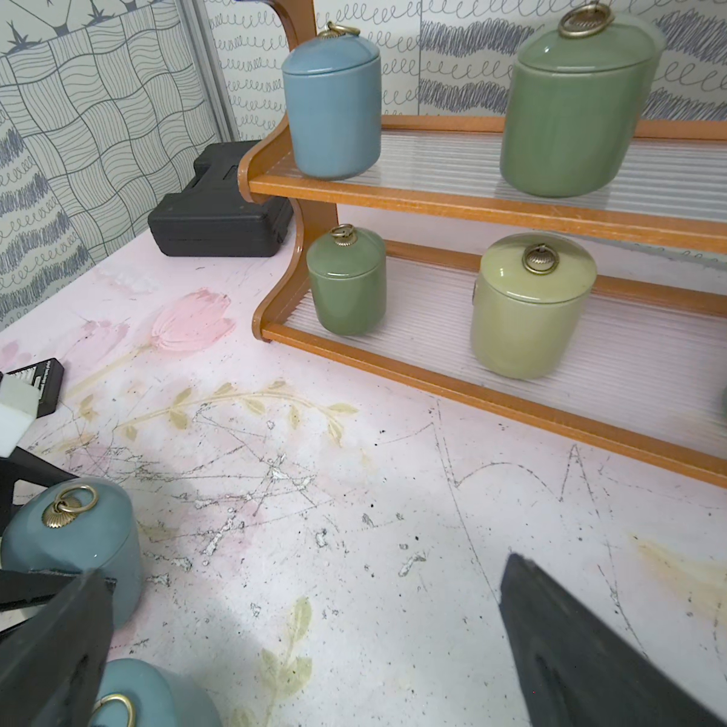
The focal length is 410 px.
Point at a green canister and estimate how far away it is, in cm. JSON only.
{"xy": [347, 253], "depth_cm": 36.8}
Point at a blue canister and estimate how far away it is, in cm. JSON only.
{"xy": [331, 69], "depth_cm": 28.4}
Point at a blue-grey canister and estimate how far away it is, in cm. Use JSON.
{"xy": [141, 690], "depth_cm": 19.7}
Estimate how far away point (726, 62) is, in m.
0.35
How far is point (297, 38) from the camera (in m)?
0.37
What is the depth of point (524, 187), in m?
0.28
